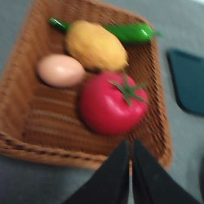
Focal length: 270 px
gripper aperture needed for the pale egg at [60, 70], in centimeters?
Around 4.3 cm, I'd say.
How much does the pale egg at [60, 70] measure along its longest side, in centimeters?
It measures roughly 6.1 cm.
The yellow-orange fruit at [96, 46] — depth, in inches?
Roughly 14.8 in.
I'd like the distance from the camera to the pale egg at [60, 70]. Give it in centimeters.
I'd say 34.5 cm.
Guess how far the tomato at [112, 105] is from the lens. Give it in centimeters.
The tomato at [112, 105] sits about 30.5 cm away.
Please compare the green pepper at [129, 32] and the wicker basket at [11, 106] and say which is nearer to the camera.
That would be the wicker basket.
